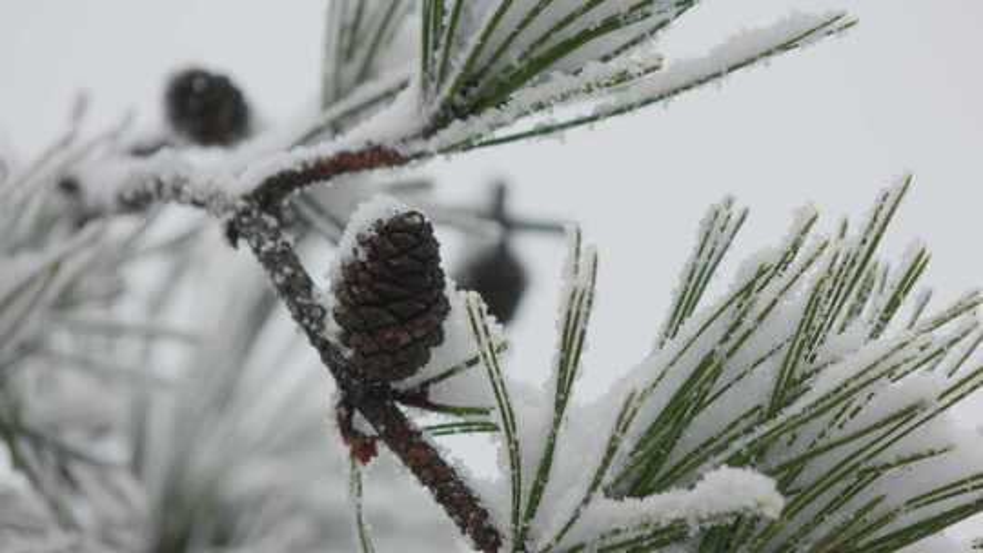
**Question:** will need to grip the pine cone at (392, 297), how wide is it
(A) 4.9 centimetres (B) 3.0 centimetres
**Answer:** (B)

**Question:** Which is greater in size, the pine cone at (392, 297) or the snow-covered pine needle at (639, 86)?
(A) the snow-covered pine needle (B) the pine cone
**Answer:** (A)

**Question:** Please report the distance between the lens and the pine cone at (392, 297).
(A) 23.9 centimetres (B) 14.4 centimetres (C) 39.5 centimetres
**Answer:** (C)

